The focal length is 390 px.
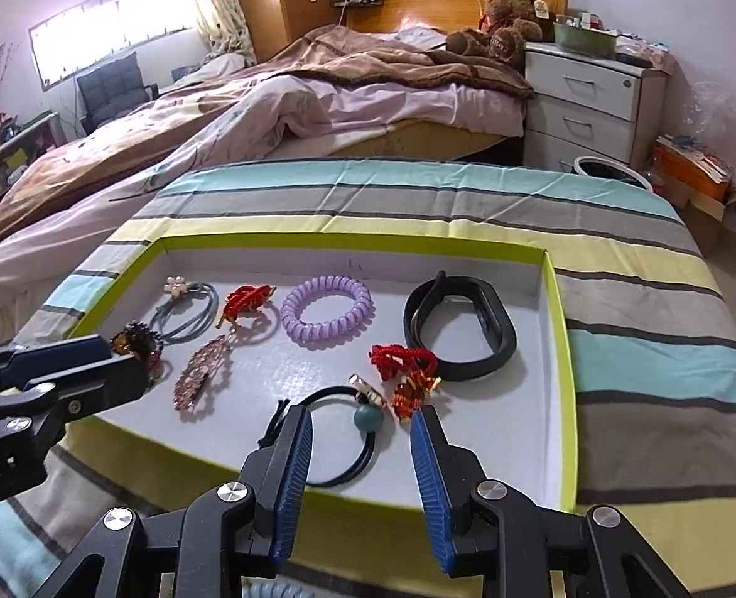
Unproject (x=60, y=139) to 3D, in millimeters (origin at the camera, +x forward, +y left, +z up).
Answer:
(1785, 2004, 1098)

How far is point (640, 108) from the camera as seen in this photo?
0.812m

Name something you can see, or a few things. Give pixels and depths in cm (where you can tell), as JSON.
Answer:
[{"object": "teal bead", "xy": [367, 418], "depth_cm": 16.3}, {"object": "black band", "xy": [461, 326]}, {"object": "pink beaded clip", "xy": [200, 374], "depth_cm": 20.1}, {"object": "purple spiral tie", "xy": [327, 309]}]

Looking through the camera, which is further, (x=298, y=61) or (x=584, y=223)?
(x=298, y=61)

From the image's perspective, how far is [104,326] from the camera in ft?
0.734

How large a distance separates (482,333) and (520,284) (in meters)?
0.041

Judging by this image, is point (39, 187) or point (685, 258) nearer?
point (685, 258)

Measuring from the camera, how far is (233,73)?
7.125 feet

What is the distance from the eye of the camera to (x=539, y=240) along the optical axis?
0.882 ft

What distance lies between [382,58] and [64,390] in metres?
1.348

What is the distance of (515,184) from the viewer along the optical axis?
33.1 centimetres

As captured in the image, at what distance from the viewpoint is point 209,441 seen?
0.561 feet

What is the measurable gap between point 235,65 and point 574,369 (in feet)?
9.090

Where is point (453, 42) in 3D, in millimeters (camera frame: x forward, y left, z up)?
(1157, -312, 934)

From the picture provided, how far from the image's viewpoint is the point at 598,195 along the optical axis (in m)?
0.310

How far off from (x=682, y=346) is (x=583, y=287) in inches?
3.09

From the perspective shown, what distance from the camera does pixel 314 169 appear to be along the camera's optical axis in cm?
39.5

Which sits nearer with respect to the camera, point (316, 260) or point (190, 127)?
point (316, 260)
